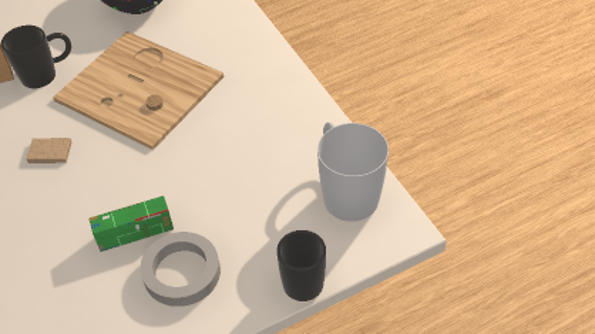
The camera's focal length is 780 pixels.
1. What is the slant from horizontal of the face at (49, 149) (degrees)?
0
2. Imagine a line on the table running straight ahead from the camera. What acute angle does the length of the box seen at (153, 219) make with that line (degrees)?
72
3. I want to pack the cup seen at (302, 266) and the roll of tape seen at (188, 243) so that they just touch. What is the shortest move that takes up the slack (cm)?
9
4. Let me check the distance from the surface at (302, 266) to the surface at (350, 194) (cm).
12
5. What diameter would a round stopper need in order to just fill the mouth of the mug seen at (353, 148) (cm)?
10
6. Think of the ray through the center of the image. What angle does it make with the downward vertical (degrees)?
40
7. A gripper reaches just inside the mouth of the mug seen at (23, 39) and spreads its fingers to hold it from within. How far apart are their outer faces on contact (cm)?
7
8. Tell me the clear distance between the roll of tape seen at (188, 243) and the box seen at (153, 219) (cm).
2
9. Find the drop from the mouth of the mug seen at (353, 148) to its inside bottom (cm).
11
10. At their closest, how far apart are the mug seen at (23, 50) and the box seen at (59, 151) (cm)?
13
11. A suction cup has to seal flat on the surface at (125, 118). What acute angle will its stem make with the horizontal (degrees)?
90
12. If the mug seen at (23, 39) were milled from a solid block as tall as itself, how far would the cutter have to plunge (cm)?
8
